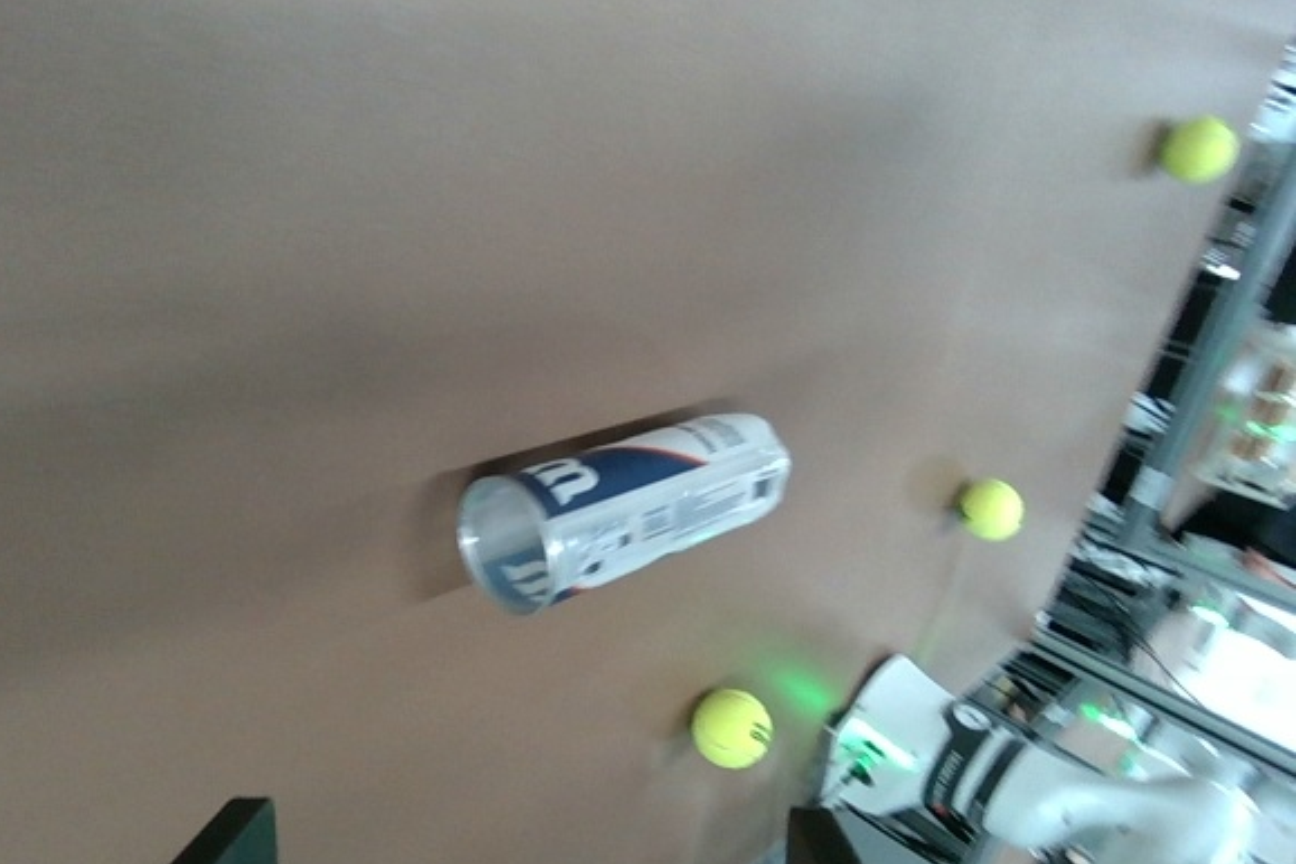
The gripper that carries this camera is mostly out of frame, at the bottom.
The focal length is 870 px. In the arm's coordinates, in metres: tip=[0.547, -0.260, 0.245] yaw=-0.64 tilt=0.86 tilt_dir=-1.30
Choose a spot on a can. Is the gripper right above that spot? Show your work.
Can: at (567, 527)
Spot straight below the gripper: (96, 434)
Gap right in the picture ~ 0.175 m
Gap up in the picture ~ -0.091 m
Picture right, in the arm's axes = (cos(yaw), sin(yaw)) = (cos(-0.64), sin(-0.64)) = (0.802, -0.597)
Picture up, in the arm's axes = (-sin(yaw), cos(yaw)) = (0.597, 0.802)
Move = gap right * picture right + gap up * picture up = 0.175 * (0.802, -0.597) + (-0.091) * (0.597, 0.802) = (0.086, -0.177) m
Target = tip + move = (0.547, -0.260) + (0.086, -0.177) = (0.633, -0.437) m
Distance to move = sqrt(0.086**2 + (-0.177)**2) = 0.197 m
Lined up (within 0.02 m)? 0.197 >= 0.02, so no
